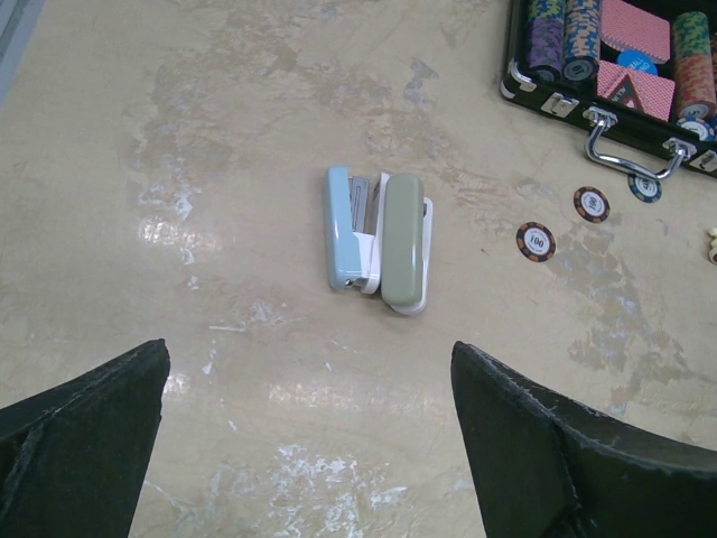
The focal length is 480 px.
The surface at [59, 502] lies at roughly 9 cm from the camera.
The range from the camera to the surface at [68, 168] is 36 cm.
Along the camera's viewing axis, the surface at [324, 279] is 39 cm out.
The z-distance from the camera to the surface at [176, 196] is 38 cm.
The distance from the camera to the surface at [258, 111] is 43 cm.
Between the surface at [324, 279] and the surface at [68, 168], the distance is 22 cm.
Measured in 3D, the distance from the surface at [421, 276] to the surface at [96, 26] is 36 cm.
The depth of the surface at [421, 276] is 38 cm.
